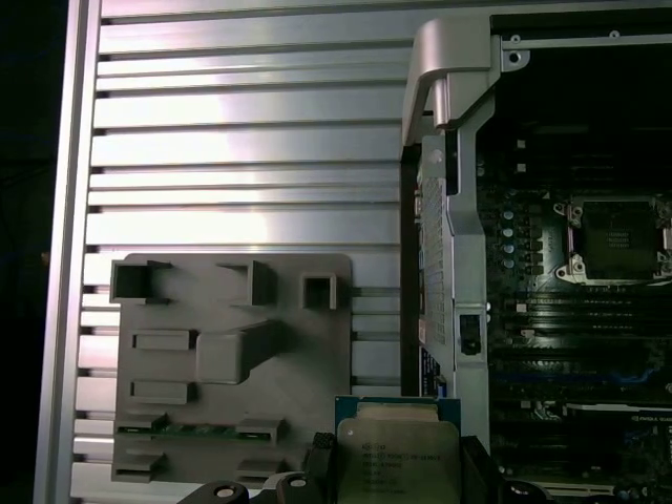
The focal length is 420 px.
which of point (x=228, y=175) and point (x=494, y=337) does the camera see from farther away Point (x=228, y=175)
Distance from point (x=501, y=55) to point (x=108, y=200)? No need to be exact. 15 in
Please report how much more distance separates the camera from point (x=80, y=312) than from point (x=419, y=180). No need to be exact. 2 in
Is point (x=108, y=200) more than 12 in from where the picture was taken? (yes/no) Yes
Could you estimate how far point (x=501, y=55) is from the camera? No need to be exact. 9 in
From the camera's point of view, is point (x=399, y=106) more than 8 in away? (yes/no) Yes
In three-dimensional space, how far apart are point (x=399, y=106) and point (x=494, y=337)? No need to be exact. 9 in
